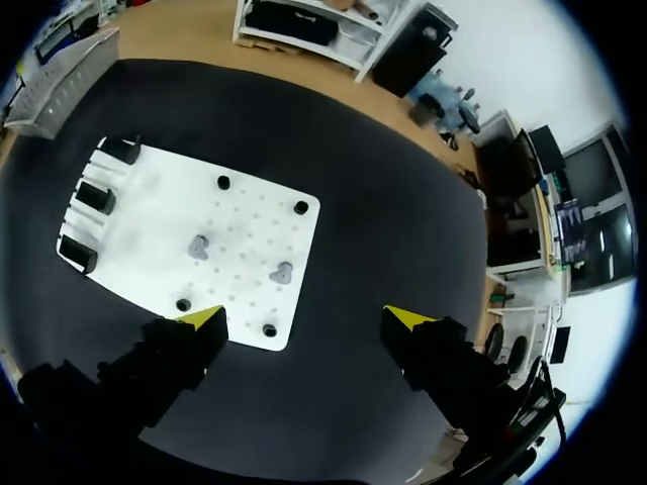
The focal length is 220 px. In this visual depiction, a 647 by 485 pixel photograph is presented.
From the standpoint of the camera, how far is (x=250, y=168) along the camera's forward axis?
0.706ft

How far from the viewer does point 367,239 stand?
241 millimetres

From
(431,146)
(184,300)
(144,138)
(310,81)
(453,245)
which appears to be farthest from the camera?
(431,146)

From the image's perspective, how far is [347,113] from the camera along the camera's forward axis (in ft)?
0.92

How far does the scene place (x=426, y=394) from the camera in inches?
8.90

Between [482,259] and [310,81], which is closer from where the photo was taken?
[482,259]

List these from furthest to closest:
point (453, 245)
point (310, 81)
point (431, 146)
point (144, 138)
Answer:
point (431, 146) → point (310, 81) → point (453, 245) → point (144, 138)

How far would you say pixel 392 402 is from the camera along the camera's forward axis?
20.8 cm

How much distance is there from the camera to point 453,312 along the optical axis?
0.27 m

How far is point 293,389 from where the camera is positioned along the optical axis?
0.18 metres

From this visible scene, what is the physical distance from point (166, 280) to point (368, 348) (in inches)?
8.76

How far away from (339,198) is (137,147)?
234mm

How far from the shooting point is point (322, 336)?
201mm

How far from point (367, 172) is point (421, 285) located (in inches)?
6.59

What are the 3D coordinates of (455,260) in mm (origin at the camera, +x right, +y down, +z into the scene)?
(236, 41, 293)

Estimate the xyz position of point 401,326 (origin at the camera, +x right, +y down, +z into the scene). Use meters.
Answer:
(0.040, 0.041, 0.083)

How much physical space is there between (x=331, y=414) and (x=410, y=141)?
419 millimetres

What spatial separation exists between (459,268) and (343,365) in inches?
9.75

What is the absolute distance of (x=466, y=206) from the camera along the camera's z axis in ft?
1.11

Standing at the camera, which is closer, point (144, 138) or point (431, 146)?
point (144, 138)

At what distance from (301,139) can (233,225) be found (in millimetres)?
134

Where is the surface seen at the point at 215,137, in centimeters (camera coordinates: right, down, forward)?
(-10.9, -11.2, 20.9)

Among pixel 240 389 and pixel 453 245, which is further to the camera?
pixel 453 245
